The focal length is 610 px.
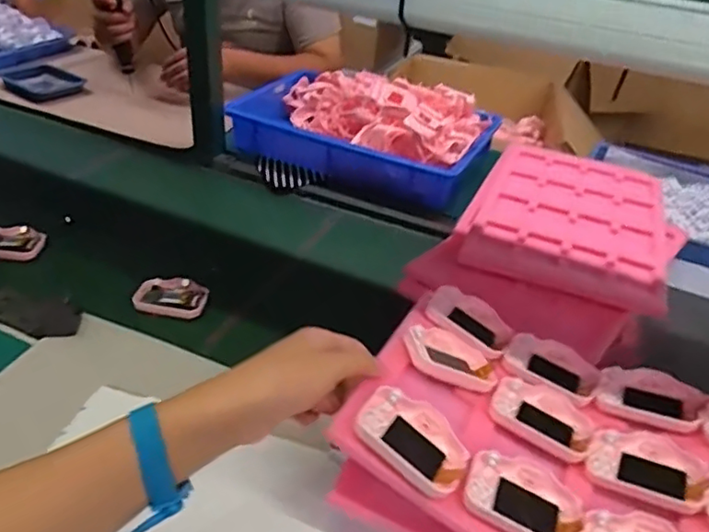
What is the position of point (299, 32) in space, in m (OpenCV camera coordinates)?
(-0.117, -0.498, 1.296)

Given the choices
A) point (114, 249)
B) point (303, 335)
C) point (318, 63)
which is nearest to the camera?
point (303, 335)

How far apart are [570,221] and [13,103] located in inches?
42.04

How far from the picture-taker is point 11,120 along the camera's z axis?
1190 millimetres

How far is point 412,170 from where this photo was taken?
0.95 meters

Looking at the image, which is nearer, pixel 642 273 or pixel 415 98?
pixel 642 273

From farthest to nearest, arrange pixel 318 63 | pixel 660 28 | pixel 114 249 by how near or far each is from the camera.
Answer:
pixel 318 63 → pixel 114 249 → pixel 660 28

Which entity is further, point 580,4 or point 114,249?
point 114,249

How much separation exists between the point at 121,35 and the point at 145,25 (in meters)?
0.32

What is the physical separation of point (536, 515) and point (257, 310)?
0.48 m

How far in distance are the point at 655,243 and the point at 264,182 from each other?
596 mm

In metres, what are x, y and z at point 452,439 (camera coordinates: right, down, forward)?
(0.074, 0.130, 0.456)

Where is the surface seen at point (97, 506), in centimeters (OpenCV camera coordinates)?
(-16.7, 15.6, 39.5)

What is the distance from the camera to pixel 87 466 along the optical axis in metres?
0.39

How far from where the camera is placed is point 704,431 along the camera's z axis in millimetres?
500

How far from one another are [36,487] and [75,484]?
2.3 cm

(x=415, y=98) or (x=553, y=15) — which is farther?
(x=415, y=98)

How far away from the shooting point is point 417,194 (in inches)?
38.17

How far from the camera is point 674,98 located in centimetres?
203.5

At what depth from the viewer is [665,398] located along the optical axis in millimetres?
534

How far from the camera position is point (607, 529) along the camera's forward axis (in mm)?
435

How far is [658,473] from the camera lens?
47.5 centimetres

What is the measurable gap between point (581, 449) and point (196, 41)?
0.81 meters
